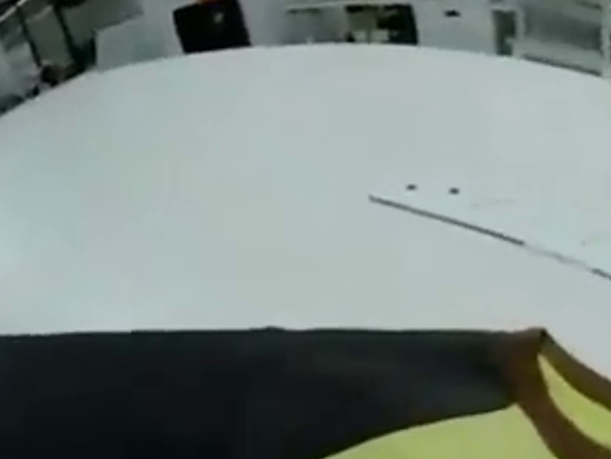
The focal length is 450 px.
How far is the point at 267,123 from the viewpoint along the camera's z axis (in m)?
0.541

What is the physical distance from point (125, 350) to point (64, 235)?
202mm

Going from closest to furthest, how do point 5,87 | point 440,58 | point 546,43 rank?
1. point 440,58
2. point 546,43
3. point 5,87

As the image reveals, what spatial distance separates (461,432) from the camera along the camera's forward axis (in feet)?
0.562

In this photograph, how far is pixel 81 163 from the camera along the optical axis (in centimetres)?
56.4

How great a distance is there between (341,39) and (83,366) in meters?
2.939

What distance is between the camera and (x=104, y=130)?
2.270ft

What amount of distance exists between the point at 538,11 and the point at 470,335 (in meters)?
2.063

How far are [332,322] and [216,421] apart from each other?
85mm

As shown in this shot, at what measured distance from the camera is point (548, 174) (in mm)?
363

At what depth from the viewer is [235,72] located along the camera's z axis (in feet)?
2.792

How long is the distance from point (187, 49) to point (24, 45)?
116.12 inches

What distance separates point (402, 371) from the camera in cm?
20.8

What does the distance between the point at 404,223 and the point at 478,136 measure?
7.48 inches

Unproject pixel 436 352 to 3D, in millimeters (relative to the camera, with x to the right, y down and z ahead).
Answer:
(68, 59, 215)

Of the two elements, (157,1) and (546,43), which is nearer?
(546,43)

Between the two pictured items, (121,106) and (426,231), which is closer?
(426,231)

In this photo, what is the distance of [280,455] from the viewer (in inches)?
6.86

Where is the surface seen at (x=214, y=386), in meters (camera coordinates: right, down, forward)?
(-0.045, 0.079, 0.215)

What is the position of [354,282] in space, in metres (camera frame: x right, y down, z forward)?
(0.030, 0.032, 0.272)

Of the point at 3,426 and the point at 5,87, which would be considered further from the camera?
the point at 5,87

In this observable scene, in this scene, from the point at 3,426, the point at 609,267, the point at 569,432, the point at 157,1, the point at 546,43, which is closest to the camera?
the point at 569,432

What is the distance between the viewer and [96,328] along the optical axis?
266 millimetres
